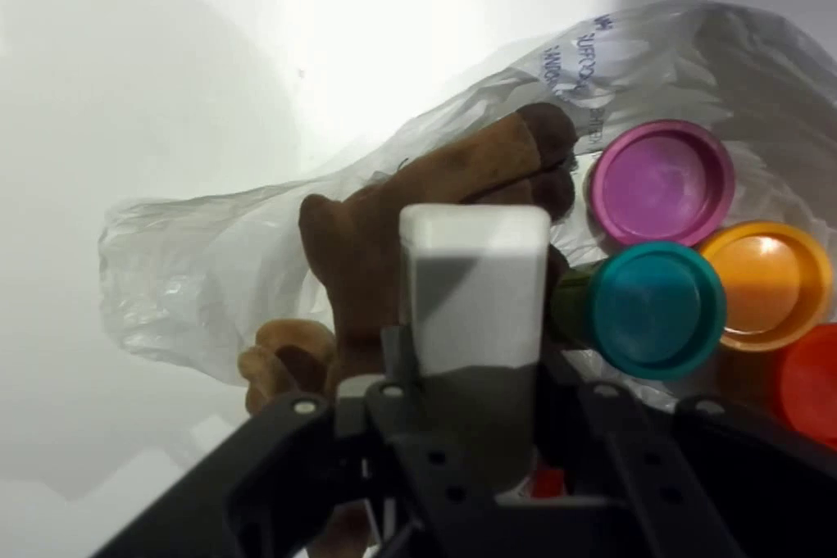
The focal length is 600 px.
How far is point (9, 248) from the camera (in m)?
0.35
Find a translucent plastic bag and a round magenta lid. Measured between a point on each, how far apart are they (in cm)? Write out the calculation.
Translucent plastic bag: pixel (708, 64), depth ≈ 23.9 cm
Round magenta lid: pixel (665, 176), depth ≈ 23.4 cm
Offset in the image plane ≈ 5.0 cm
Depth offset = 23.9 - 23.4 = 0.5 cm
Straight-line distance = √(offset in the image plane² + depth offset²) = √(5.0² + 0.5²) = 5.0 cm
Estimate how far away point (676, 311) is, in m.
0.20
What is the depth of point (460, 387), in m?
0.15
